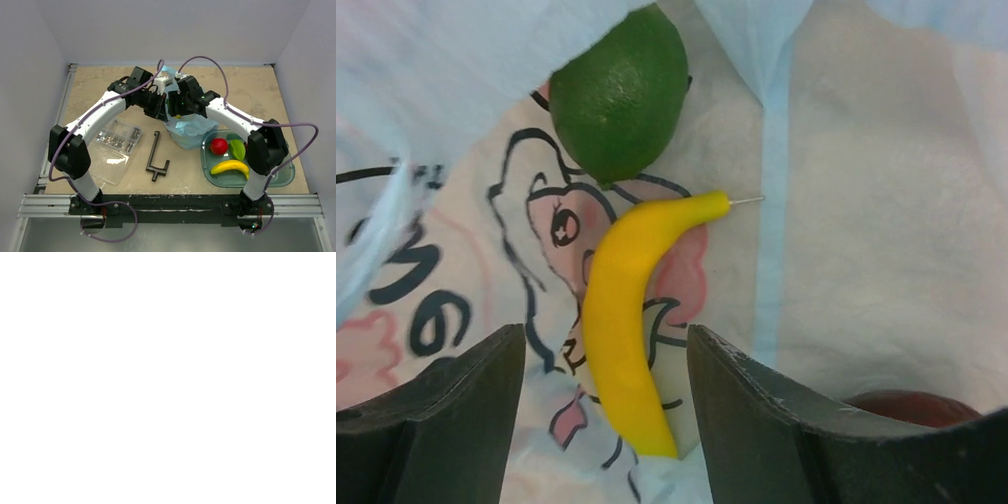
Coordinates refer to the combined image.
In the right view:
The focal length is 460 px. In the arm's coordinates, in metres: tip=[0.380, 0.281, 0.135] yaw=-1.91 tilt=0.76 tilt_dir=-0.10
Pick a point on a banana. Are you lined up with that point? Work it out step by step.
Banana: at (629, 316)
Where the gripper would land, going straight down: (647, 294)
Gap right in the picture ≈ -0.009 m
Gap up in the picture ≈ -0.012 m
Picture right, in the arm's axes = (cos(yaw), sin(yaw)) = (cos(-1.91), sin(-1.91)) = (-0.333, -0.943)
Picture up, in the arm's axes = (-sin(yaw), cos(yaw)) = (0.943, -0.333)
Move = gap right × picture right + gap up × picture up = -0.009 × (-0.333, -0.943) + (-0.012) × (0.943, -0.333) = (-0.008, 0.012) m
Target = tip + move = (0.380, 0.281) + (-0.008, 0.012) = (0.372, 0.293) m
Length of the move = √((-0.008)² + 0.012²) = 0.014 m
Lined up (within 0.02 m)? 0.014 < 0.02, so yes
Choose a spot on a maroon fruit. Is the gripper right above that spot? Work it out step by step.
Maroon fruit: at (913, 407)
Where the gripper would land, going straight down: (647, 294)
Gap right in the picture ≈ 0.131 m
Gap up in the picture ≈ -0.051 m
Picture right, in the arm's axes = (cos(yaw), sin(yaw)) = (cos(-1.91), sin(-1.91)) = (-0.333, -0.943)
Picture up, in the arm's axes = (-sin(yaw), cos(yaw)) = (0.943, -0.333)
Move = gap right × picture right + gap up × picture up = 0.131 × (-0.333, -0.943) + (-0.051) × (0.943, -0.333) = (-0.092, -0.107) m
Target = tip + move = (0.380, 0.281) + (-0.092, -0.107) = (0.288, 0.174) m
Length of the move = √((-0.092)² + (-0.107)²) = 0.141 m
Lined up (within 0.02 m)? 0.141 ≥ 0.02, so no
